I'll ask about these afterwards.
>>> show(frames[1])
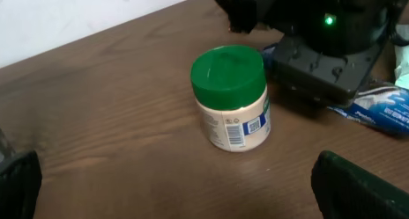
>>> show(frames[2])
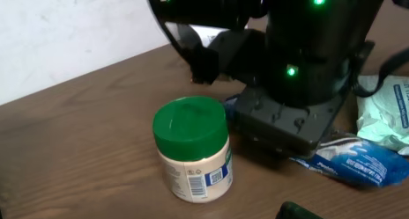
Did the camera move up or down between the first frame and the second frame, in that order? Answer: Up
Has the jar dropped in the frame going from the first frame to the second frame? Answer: Yes
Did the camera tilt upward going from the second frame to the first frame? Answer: No
